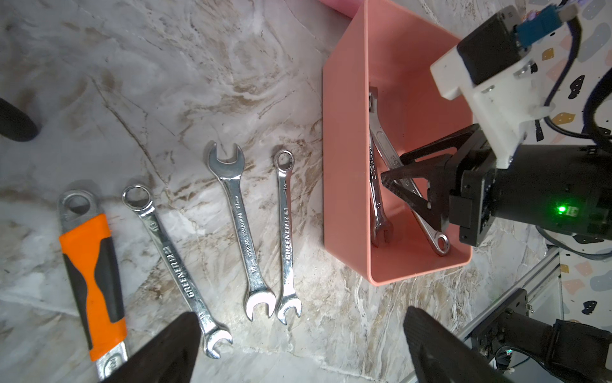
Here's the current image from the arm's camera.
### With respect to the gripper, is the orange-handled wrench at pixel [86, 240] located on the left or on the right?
left

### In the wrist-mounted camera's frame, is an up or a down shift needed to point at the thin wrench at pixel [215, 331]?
down

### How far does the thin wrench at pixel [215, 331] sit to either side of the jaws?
left 0.08 m

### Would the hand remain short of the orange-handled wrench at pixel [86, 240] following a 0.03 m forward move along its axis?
yes

